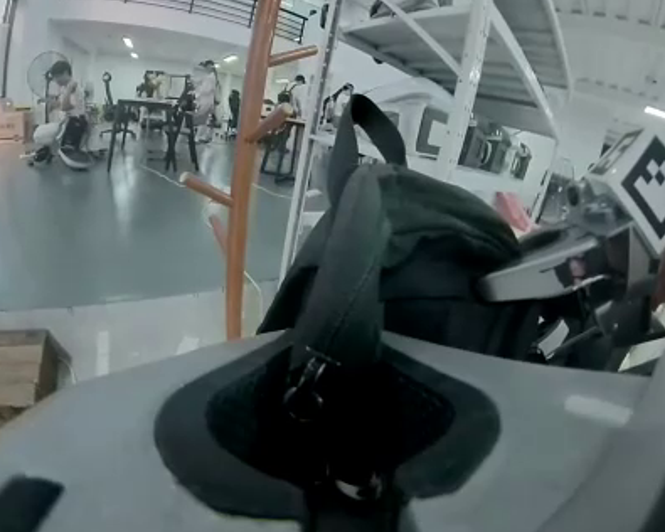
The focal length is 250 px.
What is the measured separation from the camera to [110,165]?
190.7 cm

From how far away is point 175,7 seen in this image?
2931mm

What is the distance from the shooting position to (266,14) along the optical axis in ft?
0.727

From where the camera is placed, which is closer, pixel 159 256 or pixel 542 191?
pixel 159 256

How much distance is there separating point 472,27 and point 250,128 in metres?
0.539

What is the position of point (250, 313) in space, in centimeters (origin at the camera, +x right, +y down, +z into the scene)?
(-40.6, 24.8, 125.3)

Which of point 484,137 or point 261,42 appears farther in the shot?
point 484,137

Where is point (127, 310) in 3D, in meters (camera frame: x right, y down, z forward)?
(-0.809, 0.217, 0.864)

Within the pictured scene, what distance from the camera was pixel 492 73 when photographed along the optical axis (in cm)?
70.2

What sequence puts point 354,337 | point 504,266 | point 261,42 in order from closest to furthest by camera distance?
1. point 354,337
2. point 504,266
3. point 261,42

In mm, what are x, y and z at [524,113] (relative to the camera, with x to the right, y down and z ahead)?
(1130, -809, 1089)

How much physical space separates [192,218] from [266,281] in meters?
0.838

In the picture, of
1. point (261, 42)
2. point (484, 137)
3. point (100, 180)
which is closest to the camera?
point (261, 42)

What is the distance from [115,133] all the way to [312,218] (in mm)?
2488

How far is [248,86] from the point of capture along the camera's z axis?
0.899ft

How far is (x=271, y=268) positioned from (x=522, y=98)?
5.104 feet

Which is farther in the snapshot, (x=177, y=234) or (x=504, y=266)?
(x=177, y=234)

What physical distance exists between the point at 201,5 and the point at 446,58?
6.394 meters

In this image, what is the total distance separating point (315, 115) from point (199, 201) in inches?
55.97

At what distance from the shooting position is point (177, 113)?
7.072ft

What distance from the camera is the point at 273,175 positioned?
287.7cm

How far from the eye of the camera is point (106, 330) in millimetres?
764

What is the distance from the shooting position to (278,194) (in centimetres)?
239.3
